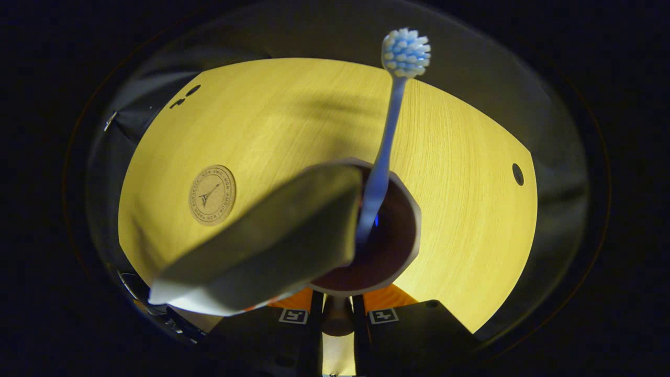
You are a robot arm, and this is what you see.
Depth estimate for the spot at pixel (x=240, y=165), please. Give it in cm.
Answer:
Approximately 19.1 cm.
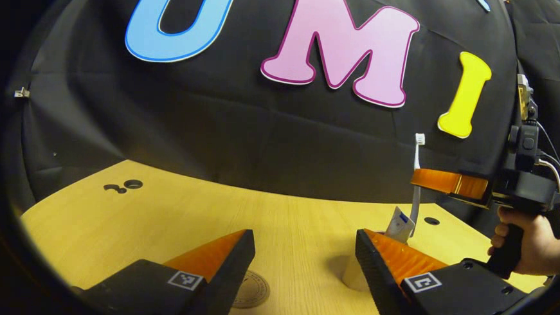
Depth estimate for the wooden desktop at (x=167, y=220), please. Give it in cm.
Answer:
Approximately 34.0 cm.
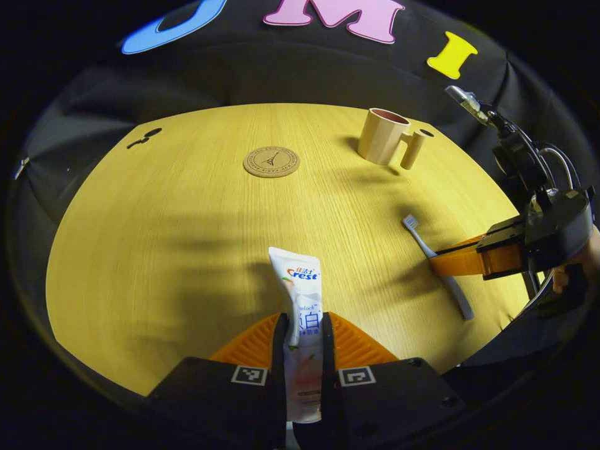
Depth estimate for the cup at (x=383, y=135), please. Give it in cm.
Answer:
Approximately 28.0 cm.
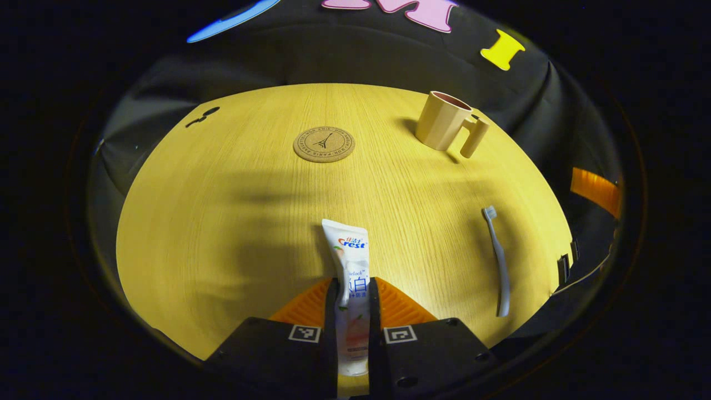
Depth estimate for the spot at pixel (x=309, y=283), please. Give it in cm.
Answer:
Approximately 14.4 cm.
